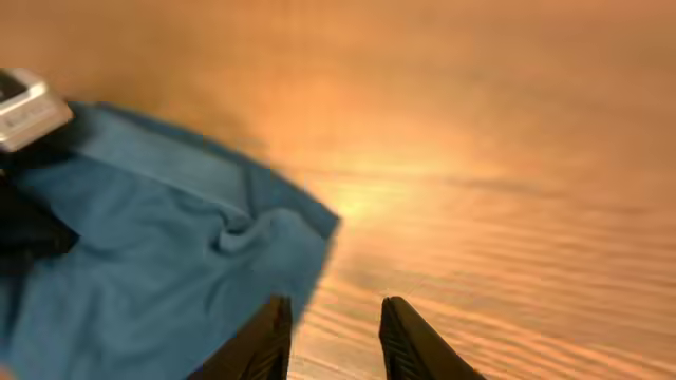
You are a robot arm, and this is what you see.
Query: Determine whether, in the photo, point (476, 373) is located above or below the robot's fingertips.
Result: Below.
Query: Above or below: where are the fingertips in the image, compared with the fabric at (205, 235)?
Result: Below.
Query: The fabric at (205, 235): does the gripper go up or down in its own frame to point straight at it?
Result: Down.
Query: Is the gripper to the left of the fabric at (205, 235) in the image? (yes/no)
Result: no
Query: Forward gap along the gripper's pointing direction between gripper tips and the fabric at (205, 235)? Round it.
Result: 19 cm.
